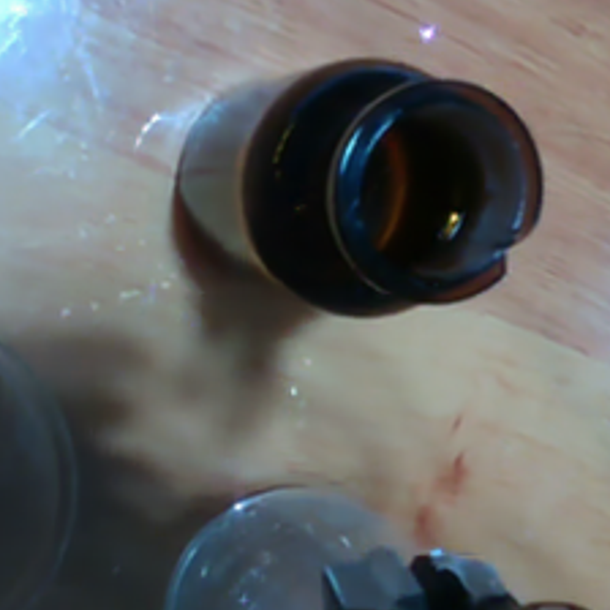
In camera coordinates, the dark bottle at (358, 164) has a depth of 0.226m.
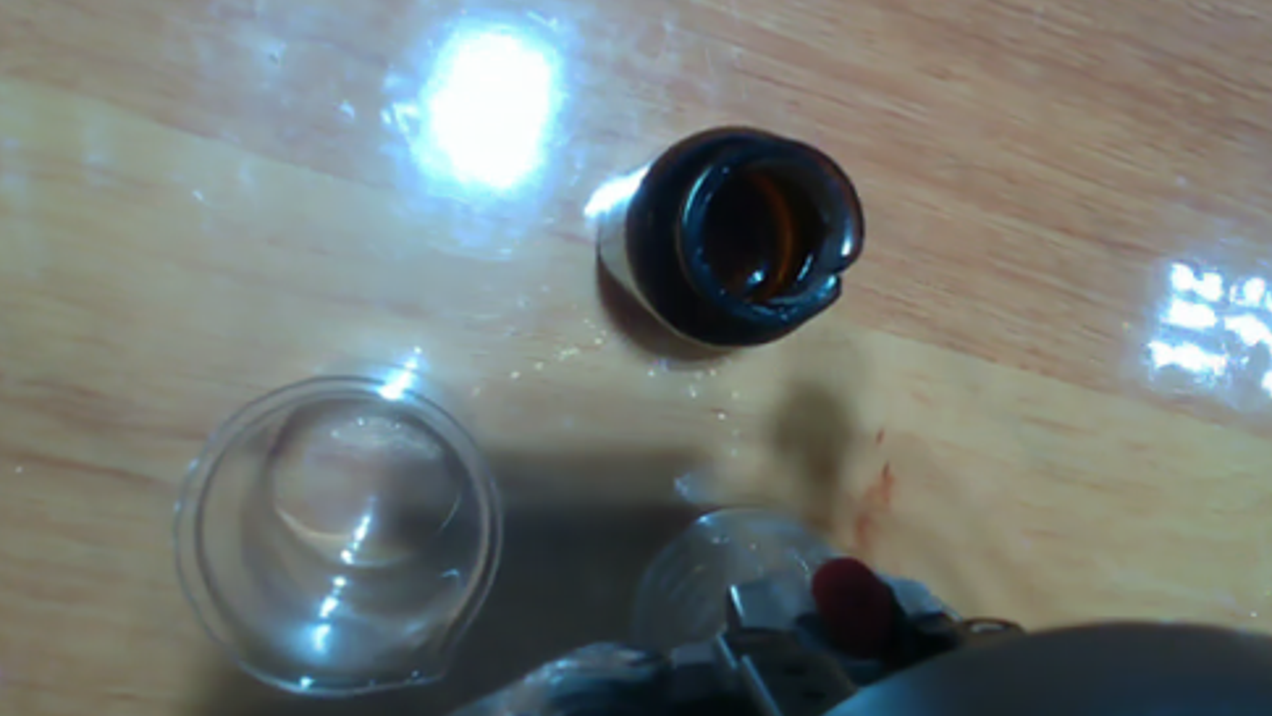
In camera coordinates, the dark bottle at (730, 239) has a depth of 0.273m.
